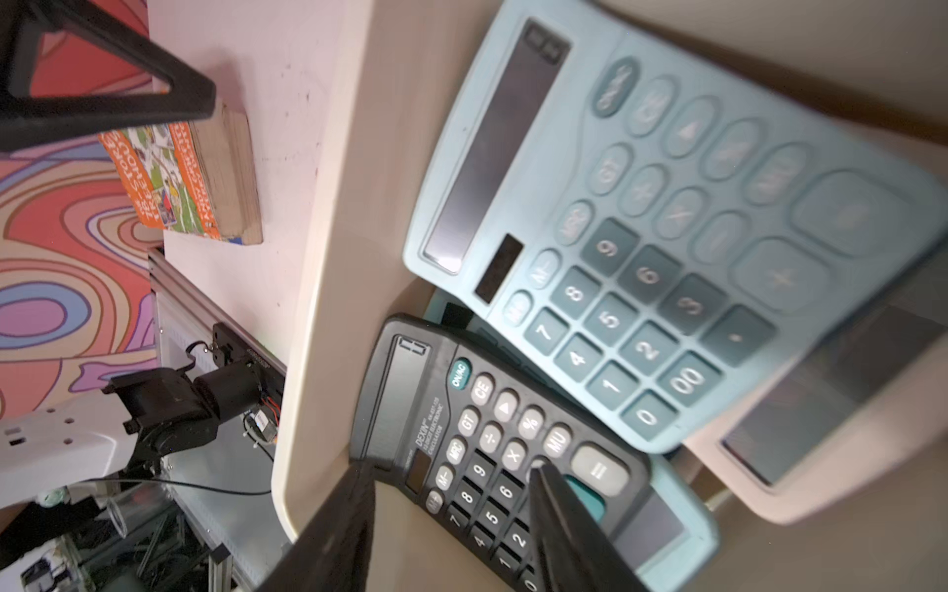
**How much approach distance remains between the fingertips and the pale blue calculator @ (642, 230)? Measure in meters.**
0.060 m

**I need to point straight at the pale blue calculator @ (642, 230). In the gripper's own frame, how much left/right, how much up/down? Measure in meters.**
right by 0.068 m; up by 0.053 m

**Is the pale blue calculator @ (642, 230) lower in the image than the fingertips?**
no

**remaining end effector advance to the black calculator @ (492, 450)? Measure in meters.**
0.063 m

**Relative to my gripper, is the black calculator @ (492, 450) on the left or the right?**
right

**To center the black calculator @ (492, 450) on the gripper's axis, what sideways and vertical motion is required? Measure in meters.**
right by 0.017 m; down by 0.061 m

